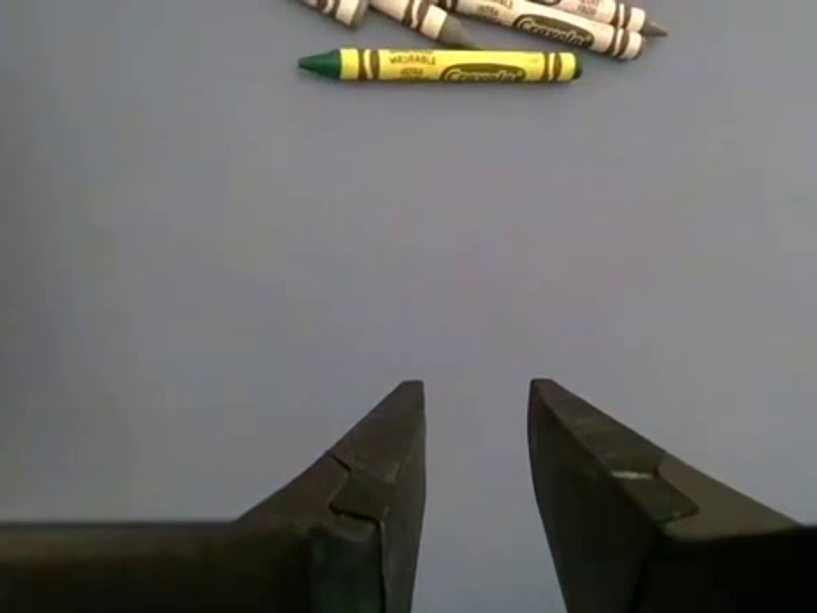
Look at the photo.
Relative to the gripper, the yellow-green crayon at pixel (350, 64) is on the left.
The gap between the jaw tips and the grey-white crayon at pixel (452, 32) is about 13 cm.
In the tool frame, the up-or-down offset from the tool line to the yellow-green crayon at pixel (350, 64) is 7 cm up.
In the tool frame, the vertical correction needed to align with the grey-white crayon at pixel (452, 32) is 8 cm up.
